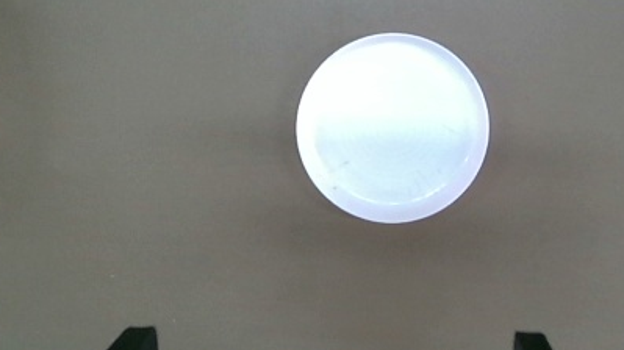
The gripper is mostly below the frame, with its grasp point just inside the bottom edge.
sideways move needed to align with the pale round plate @ x=391, y=128? -> right by 1.0 inches
I need the approach-axis distance from the fingertips to the pale round plate @ x=391, y=128. -> 17.2 inches
